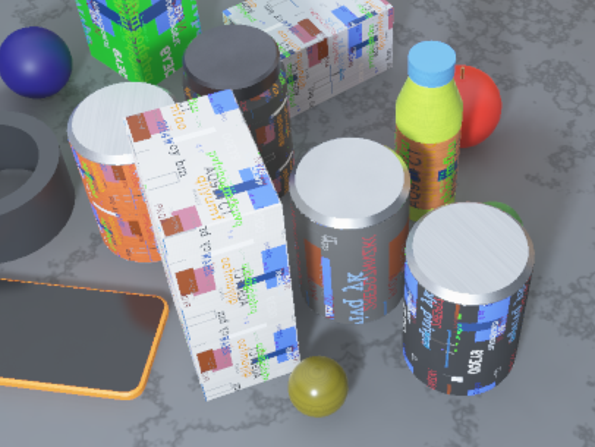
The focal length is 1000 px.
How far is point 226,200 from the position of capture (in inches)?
20.70

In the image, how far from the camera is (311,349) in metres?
0.660

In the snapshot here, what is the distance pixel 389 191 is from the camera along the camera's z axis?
0.597m

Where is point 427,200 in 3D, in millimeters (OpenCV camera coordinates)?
(91, -16, 701)

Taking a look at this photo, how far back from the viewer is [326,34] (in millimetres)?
758

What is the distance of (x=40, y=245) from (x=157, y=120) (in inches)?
8.06

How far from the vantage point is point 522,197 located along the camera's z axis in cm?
73.0

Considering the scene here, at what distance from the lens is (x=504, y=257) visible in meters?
0.561

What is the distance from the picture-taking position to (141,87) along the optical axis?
2.187ft

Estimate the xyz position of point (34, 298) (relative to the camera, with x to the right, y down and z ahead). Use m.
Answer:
(-0.176, 0.050, 0.691)

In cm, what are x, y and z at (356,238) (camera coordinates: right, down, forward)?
(3.5, 0.9, 59.3)

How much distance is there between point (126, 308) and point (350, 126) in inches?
9.03

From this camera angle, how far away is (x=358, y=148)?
620mm

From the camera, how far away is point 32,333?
0.673 metres
